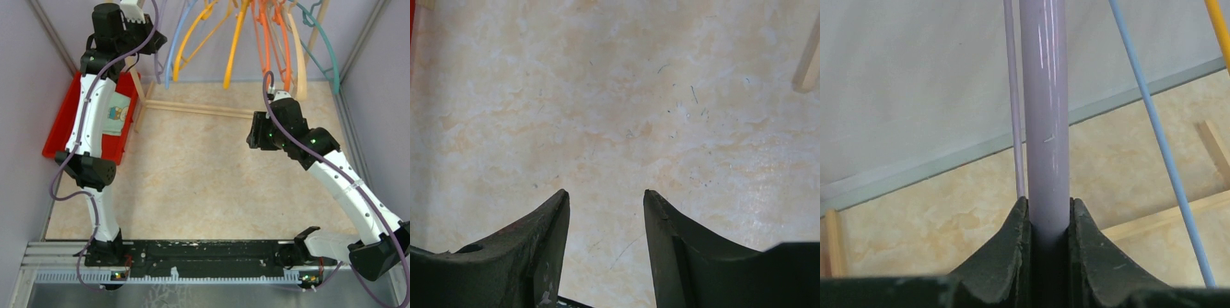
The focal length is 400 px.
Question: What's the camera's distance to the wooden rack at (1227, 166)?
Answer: 630mm

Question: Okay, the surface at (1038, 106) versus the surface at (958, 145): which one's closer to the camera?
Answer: The surface at (1038, 106)

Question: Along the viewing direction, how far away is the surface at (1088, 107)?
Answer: 673mm

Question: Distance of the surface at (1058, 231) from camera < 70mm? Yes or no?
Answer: No

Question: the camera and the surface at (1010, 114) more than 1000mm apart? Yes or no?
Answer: No

